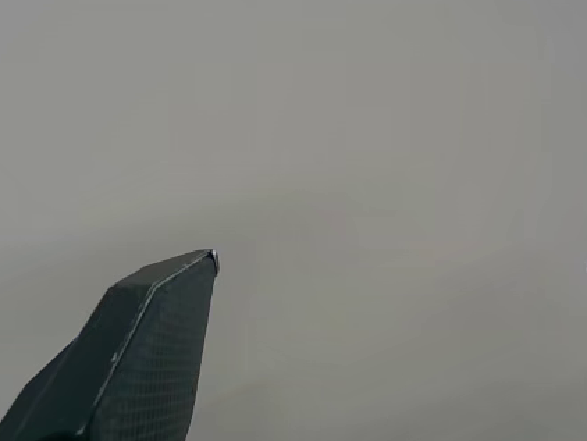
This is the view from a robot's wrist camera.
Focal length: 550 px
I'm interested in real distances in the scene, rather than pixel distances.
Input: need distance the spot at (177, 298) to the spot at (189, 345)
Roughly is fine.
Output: 0.01 meters
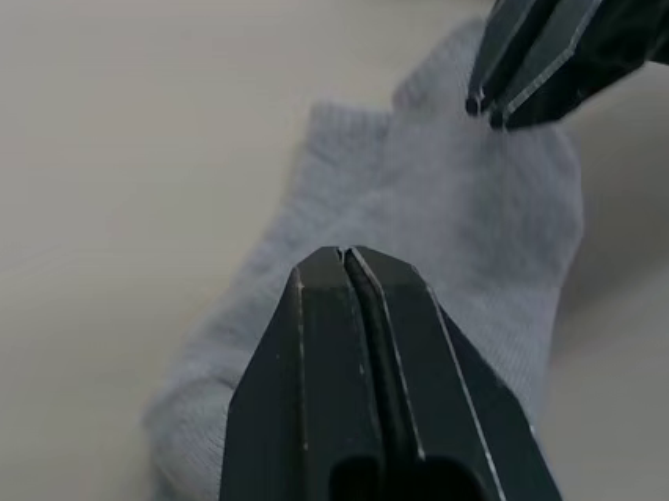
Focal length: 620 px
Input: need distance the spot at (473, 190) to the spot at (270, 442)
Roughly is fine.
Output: 0.11 meters
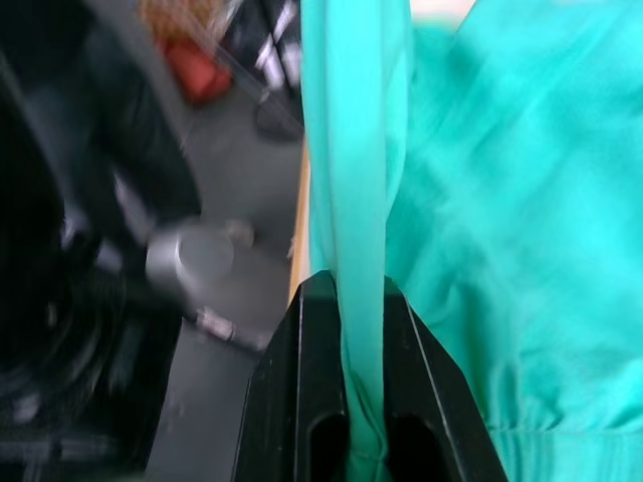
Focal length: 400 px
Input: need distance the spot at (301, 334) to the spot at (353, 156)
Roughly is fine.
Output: 0.03 meters
